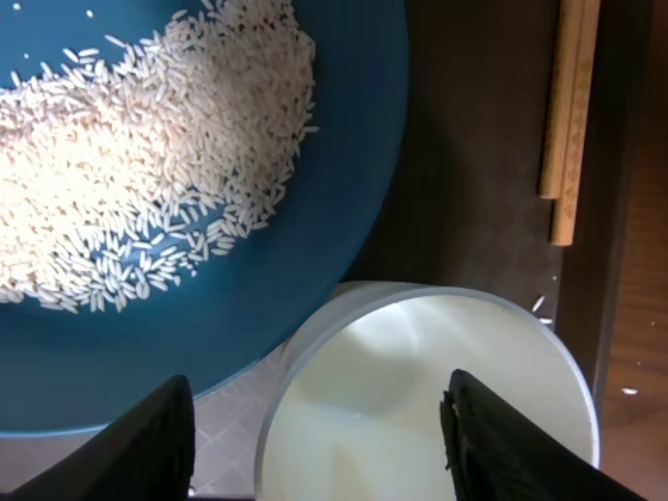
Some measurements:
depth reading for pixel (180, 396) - 84 mm.
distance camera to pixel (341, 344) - 179 mm.
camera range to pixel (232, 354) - 131 mm.
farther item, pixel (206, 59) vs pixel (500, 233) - Pixel (500, 233).
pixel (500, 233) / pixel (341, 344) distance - 78 mm.
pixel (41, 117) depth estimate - 149 mm.
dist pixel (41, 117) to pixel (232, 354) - 104 mm.
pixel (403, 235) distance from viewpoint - 181 mm.
